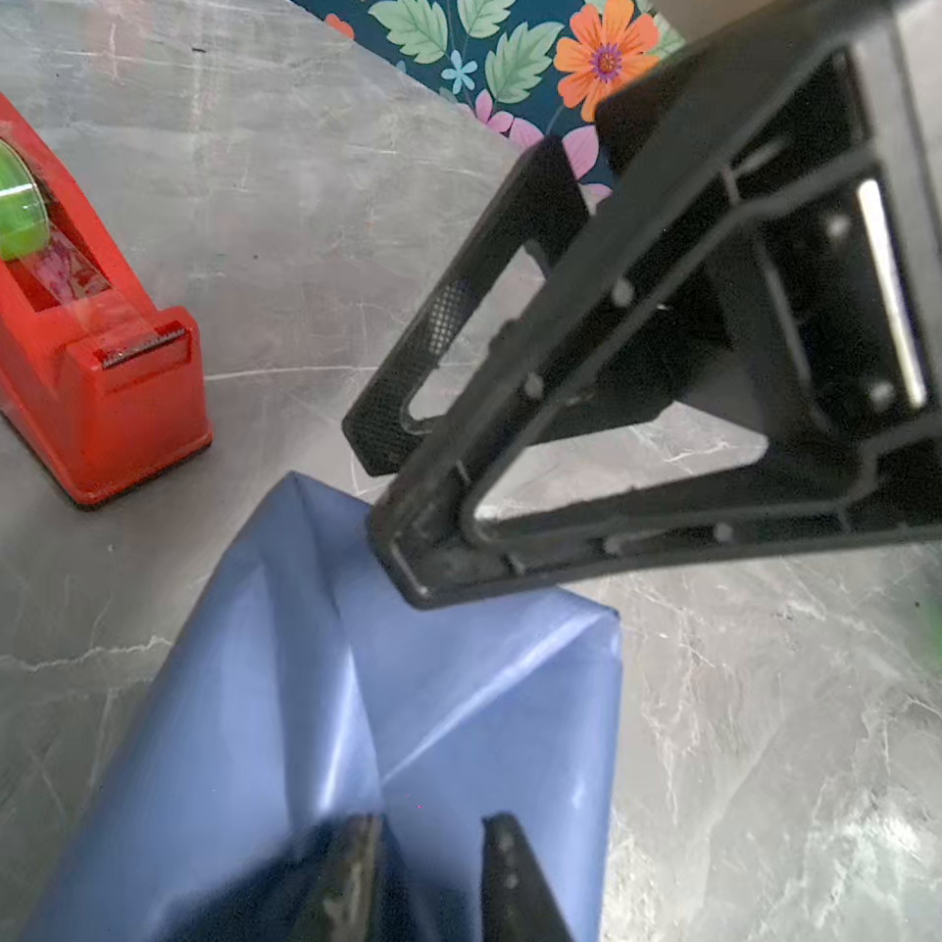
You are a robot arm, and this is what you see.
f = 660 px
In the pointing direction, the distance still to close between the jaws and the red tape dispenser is 17.6 cm.
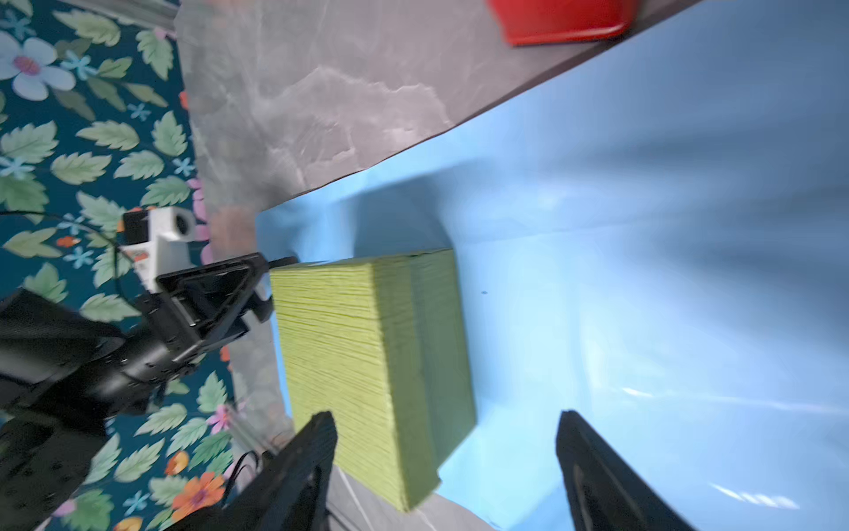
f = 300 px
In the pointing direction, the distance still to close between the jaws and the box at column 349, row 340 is 7.4 cm.
